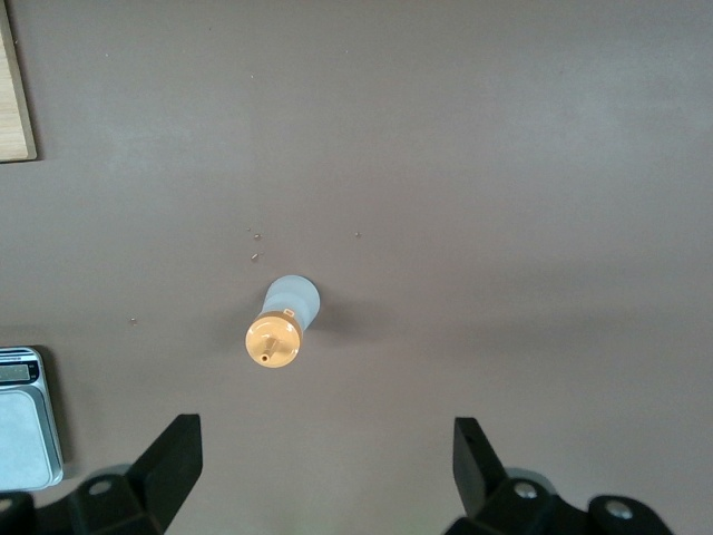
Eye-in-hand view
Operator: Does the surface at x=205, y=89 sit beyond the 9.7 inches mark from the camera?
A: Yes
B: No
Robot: A: Yes
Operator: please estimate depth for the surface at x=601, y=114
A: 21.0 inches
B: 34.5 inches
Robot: A: 21.0 inches
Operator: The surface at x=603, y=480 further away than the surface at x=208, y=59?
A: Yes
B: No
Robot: A: Yes
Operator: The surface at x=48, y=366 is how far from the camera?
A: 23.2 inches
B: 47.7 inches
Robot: A: 23.2 inches
